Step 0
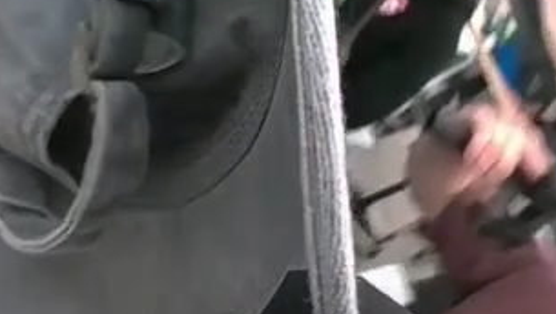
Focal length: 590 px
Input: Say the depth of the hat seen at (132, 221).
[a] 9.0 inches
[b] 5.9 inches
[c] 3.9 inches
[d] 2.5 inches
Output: b
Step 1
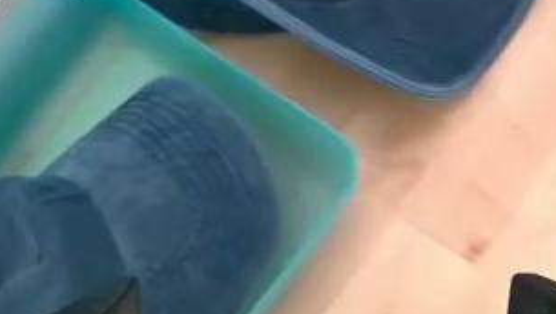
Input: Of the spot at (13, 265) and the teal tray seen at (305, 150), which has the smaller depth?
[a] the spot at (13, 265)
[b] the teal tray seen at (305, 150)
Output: a
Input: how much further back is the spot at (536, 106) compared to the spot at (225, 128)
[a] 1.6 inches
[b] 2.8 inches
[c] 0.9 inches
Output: a
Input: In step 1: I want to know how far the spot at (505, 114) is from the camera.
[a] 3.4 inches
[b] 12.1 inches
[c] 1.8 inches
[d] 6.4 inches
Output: b
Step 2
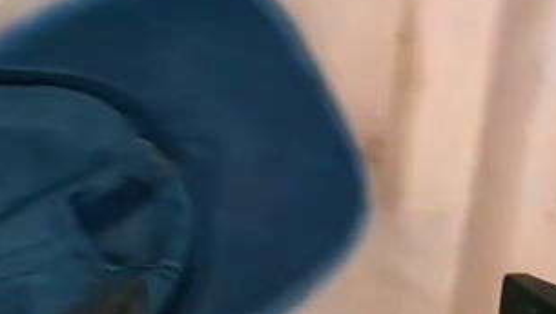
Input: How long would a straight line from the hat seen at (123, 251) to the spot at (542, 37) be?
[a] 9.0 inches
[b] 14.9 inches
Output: a
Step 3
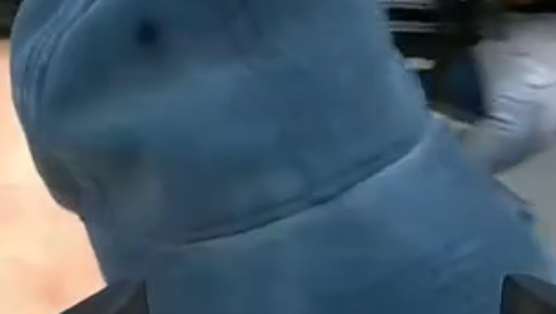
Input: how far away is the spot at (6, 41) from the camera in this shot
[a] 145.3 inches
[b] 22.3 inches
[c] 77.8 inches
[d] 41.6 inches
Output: b
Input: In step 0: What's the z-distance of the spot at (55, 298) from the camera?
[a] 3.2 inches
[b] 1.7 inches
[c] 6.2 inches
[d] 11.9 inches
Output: c
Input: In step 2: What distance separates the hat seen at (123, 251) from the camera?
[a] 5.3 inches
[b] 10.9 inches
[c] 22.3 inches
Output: b
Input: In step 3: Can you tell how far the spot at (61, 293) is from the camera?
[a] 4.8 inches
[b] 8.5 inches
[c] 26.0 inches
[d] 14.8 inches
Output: d
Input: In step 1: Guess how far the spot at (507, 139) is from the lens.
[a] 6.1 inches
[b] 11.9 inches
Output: b
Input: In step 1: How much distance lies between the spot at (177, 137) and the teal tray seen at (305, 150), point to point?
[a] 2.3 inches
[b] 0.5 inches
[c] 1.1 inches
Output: a
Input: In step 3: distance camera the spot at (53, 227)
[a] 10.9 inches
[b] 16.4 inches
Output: b
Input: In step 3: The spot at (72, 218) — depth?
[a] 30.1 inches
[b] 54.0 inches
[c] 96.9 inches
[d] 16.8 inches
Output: d
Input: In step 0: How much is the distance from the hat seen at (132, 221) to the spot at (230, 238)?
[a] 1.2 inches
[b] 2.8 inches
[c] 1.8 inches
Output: a
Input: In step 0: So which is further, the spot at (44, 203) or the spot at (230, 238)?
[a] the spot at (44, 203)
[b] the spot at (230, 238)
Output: a
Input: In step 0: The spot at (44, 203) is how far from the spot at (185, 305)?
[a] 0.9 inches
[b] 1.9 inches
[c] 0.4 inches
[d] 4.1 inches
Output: b
